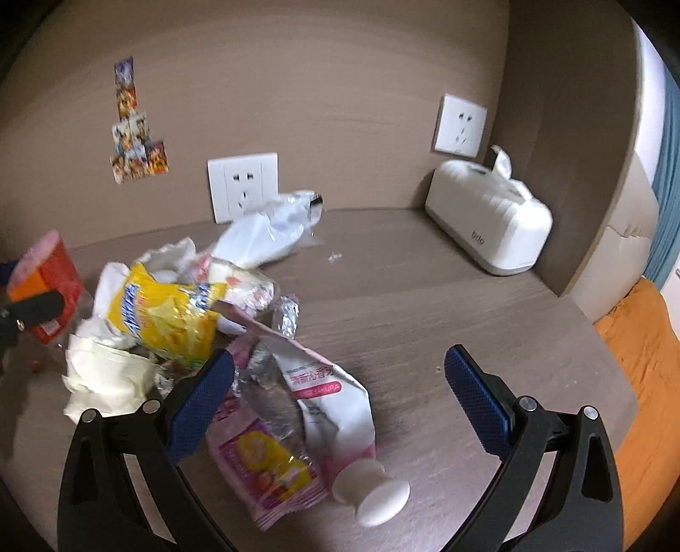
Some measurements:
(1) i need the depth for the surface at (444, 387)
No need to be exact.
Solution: About 168 mm from the camera.
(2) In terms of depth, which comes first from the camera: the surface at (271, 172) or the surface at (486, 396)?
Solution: the surface at (486, 396)
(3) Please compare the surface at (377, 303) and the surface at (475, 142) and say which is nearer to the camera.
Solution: The surface at (377, 303) is nearer the lens.
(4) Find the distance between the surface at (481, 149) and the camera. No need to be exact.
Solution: About 332 mm.
